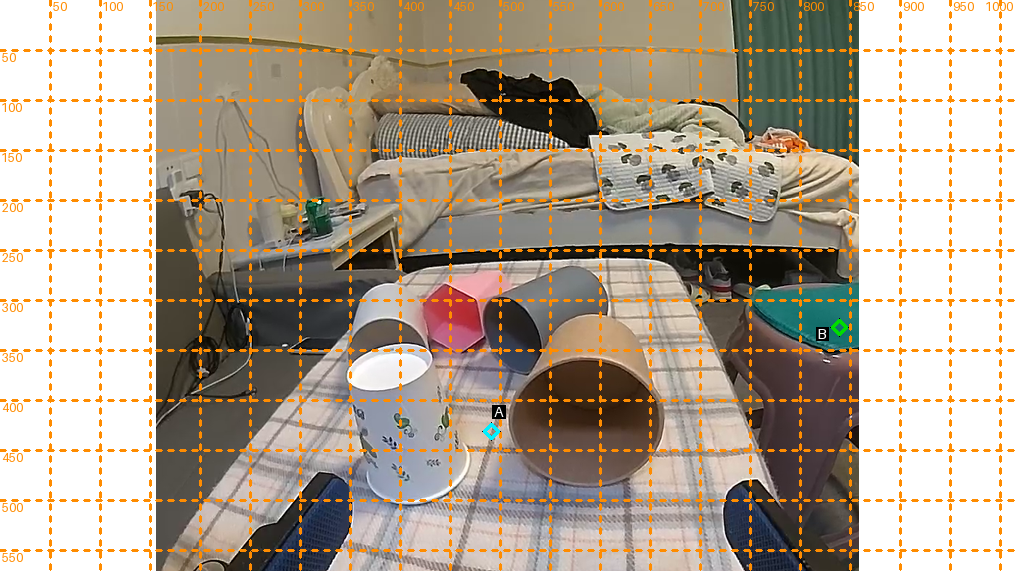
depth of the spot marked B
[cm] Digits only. 47.2
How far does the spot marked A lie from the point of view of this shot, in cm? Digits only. 31.3
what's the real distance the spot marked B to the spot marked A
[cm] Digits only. 47.9
